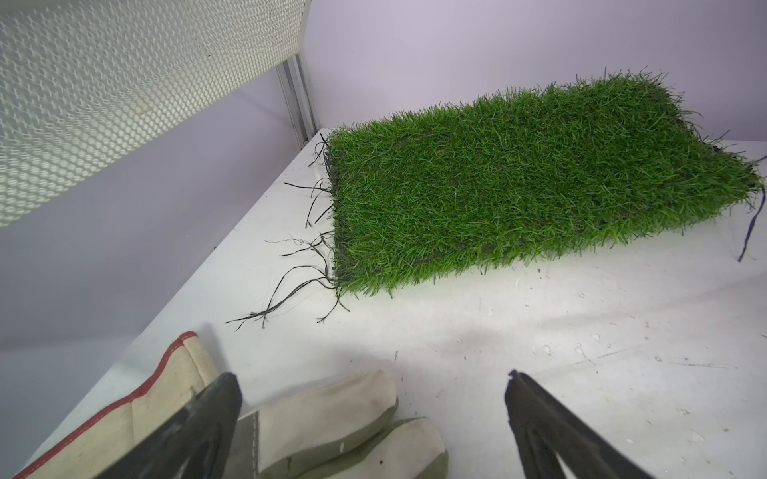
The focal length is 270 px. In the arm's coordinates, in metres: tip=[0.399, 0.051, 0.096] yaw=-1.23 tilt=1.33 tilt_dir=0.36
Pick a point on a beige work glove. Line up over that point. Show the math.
Beige work glove: pixel (332, 408)
Where the gripper would land: (393, 437)
Gap right in the image ≈ -0.031 m
Gap up in the image ≈ 0.012 m
Image right, in the arm's axes = (cos(yaw), sin(yaw)) = (cos(-1.23), sin(-1.23)) = (0.334, -0.942)
Image up, in the arm's axes = (-sin(yaw), cos(yaw)) = (0.942, 0.334)
Move = gap right * image right + gap up * image up = -0.031 * (0.334, -0.942) + 0.012 * (0.942, 0.334) = (0.001, 0.033) m
Target = tip + move = (0.399, 0.051) + (0.001, 0.033) = (0.400, 0.084) m
Length of the move = sqrt(0.001^2 + 0.033^2) = 0.033 m
Lined up already (within 0.02 m)? 0.033 >= 0.02, so no
